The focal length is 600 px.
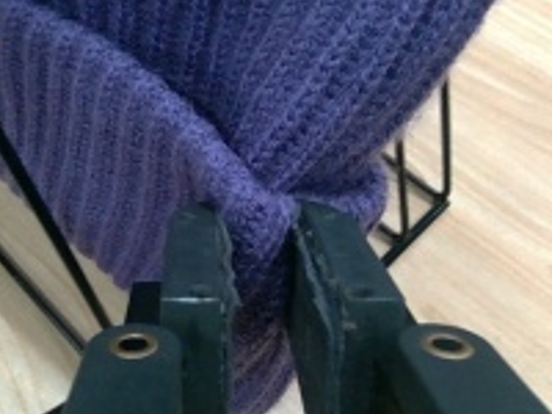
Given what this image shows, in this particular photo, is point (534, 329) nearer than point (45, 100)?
No

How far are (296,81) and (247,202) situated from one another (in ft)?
0.065

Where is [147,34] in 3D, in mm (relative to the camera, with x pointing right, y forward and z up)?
(-26, 118, 34)

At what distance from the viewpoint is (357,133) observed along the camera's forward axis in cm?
9.5

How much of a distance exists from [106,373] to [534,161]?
0.277 metres

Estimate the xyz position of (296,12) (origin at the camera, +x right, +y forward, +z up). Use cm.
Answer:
(0.3, 8.9, 2.8)

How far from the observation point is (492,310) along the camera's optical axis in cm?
25.1

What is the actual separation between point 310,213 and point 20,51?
0.072 m

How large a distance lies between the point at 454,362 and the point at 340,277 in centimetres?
1.7

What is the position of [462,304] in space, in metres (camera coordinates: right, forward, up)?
(0.074, 0.250, -0.039)

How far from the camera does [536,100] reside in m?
0.318

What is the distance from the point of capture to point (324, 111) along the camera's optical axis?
92 millimetres

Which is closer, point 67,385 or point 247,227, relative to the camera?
point 247,227

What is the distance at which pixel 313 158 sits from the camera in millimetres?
95

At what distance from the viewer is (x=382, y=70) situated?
3.54 inches

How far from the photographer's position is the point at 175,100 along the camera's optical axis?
0.315ft

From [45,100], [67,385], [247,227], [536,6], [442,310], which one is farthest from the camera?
[536,6]

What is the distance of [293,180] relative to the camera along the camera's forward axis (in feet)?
0.319

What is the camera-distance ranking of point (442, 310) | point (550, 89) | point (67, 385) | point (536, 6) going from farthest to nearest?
point (536, 6)
point (550, 89)
point (442, 310)
point (67, 385)

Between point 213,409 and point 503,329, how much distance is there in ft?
0.663

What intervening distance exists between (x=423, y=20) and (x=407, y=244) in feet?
0.587

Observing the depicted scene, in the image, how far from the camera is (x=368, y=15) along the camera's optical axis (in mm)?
87

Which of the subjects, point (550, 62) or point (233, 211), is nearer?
point (233, 211)
